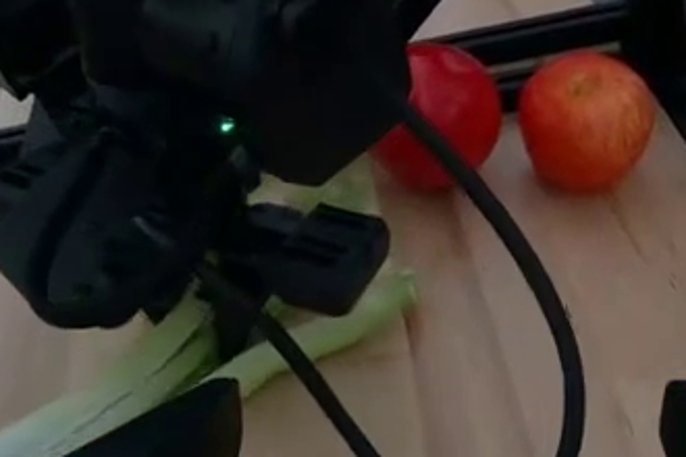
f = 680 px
Q1. In the left-right direction, how far is the red apple at [587, 98] from the fingers? Reply in plain English.
A1. From here, 8.7 cm right.

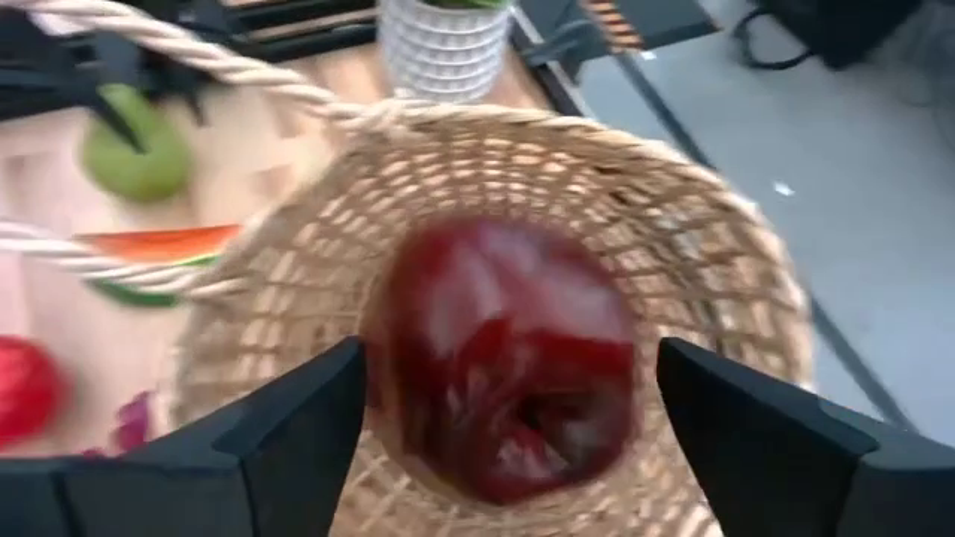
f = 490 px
Q2. In the left-right direction, how far is the apple at [143, 178] from the fingers? Reply in plain English.
A2. From here, 29.5 cm left.

